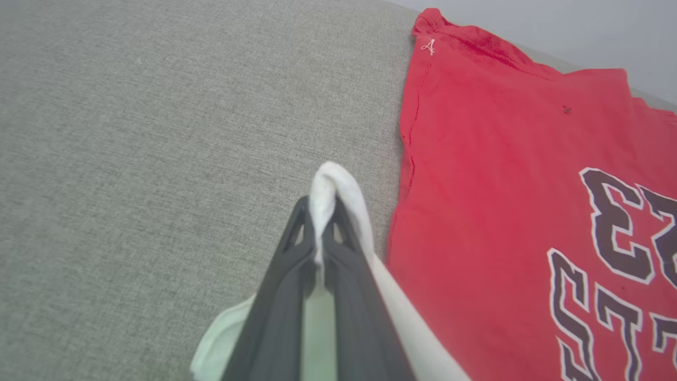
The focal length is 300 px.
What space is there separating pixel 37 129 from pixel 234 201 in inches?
4.67

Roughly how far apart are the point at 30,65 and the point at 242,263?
196mm

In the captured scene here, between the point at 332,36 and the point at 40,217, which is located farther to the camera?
the point at 332,36

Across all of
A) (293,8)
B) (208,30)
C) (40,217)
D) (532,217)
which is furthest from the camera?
(293,8)

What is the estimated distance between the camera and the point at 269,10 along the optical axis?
0.268 m

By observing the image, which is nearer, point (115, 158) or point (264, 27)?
point (115, 158)

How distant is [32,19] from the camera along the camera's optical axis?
0.208 metres

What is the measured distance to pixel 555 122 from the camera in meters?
0.245

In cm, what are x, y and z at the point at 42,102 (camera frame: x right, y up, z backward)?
(-17.3, 5.2, -16.5)

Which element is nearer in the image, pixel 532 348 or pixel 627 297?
pixel 532 348

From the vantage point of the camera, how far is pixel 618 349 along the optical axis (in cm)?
15.1

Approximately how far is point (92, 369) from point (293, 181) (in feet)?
0.378

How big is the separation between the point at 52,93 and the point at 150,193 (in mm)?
100

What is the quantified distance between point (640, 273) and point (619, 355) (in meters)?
0.058

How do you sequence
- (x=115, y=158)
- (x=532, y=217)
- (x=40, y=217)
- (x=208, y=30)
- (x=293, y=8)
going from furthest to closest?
(x=293, y=8) → (x=208, y=30) → (x=532, y=217) → (x=115, y=158) → (x=40, y=217)

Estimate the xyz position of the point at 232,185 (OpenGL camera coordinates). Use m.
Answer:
(-0.056, 0.002, -0.158)

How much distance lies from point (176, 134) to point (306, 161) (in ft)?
0.248

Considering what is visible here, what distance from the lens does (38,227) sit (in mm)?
130

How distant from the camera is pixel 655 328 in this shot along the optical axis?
0.161 metres

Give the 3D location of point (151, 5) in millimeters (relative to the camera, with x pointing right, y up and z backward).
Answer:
(-156, 154, -239)

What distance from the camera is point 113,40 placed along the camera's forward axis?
0.205m

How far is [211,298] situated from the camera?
0.429ft

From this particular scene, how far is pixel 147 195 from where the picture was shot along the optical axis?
147 millimetres
